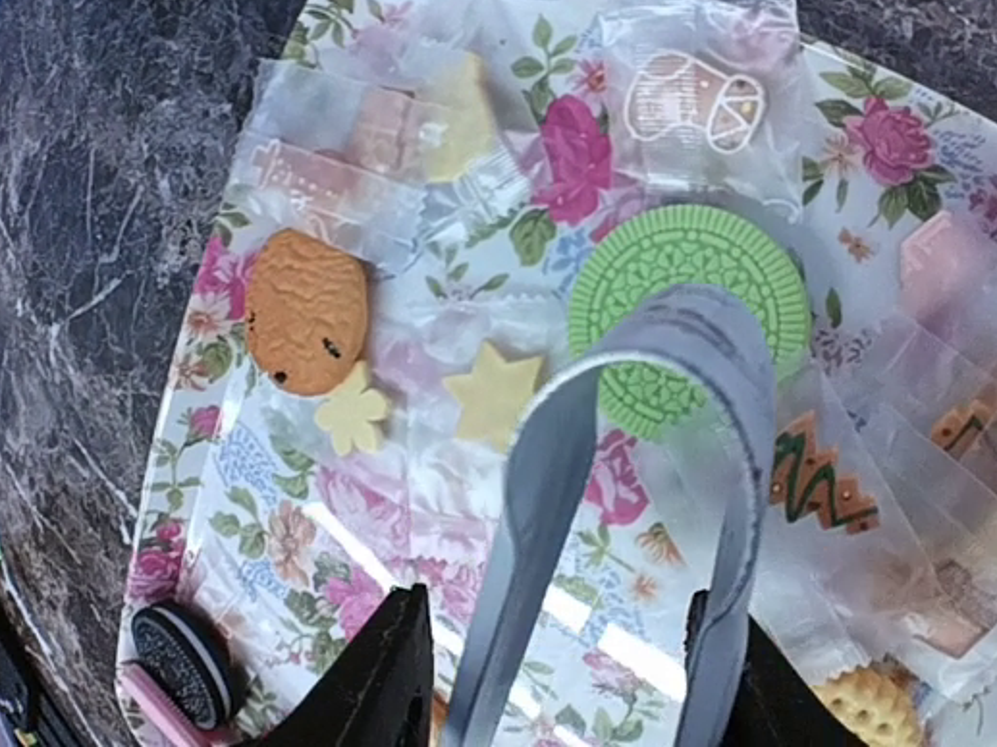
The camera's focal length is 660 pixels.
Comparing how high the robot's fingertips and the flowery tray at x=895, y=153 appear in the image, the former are lower.
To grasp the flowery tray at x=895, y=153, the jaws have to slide right.
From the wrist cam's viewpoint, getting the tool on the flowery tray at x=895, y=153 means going up.
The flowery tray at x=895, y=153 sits 107 millimeters from the camera.
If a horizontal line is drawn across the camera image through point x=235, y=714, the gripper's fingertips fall above it.
